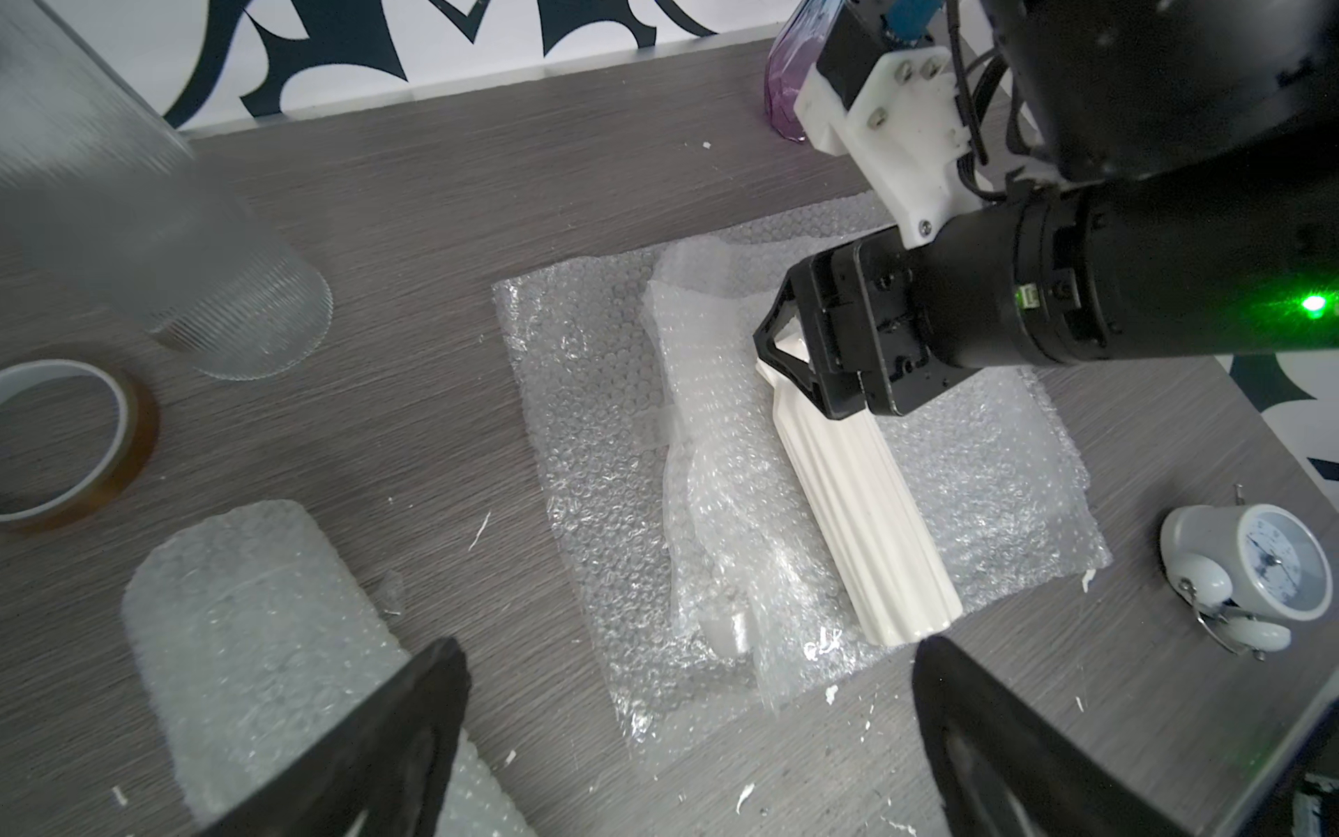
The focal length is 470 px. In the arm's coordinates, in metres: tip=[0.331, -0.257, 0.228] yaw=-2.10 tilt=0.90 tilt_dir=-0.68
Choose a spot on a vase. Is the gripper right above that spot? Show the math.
Vase: pixel (863, 507)
Spot straight below the gripper: (618, 637)
Error right in the picture: about 0.139 m
Error up in the picture: about 0.067 m
Picture right, in the arm's axes = (cos(yaw), sin(yaw)) = (cos(-2.10), sin(-2.10)) = (-0.505, -0.863)
Picture up, in the arm's axes = (-sin(yaw), cos(yaw)) = (0.863, -0.505)
Move = error right * picture right + error up * picture up = 0.139 * (-0.505, -0.863) + 0.067 * (0.863, -0.505) = (-0.012, -0.154) m
Target = tip + move = (0.331, -0.257) + (-0.012, -0.154) = (0.319, -0.411) m
Distance to move = sqrt((-0.012)^2 + (-0.154)^2) = 0.154 m
Lined up (within 0.02 m)? 0.154 >= 0.02, so no
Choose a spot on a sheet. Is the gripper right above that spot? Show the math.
Sheet: pixel (593, 436)
Spot straight below the gripper: (618, 637)
Error right in the picture: about -0.023 m
Error up in the picture: about 0.117 m
Picture right, in the arm's axes = (cos(yaw), sin(yaw)) = (cos(-2.10), sin(-2.10)) = (-0.505, -0.863)
Picture up, in the arm's axes = (-sin(yaw), cos(yaw)) = (0.863, -0.505)
Move = error right * picture right + error up * picture up = -0.023 * (-0.505, -0.863) + 0.117 * (0.863, -0.505) = (0.113, -0.039) m
Target = tip + move = (0.331, -0.257) + (0.113, -0.039) = (0.444, -0.296) m
Distance to move = sqrt(0.113^2 + (-0.039)^2) = 0.120 m
Lined up (within 0.02 m)? 0.120 >= 0.02, so no
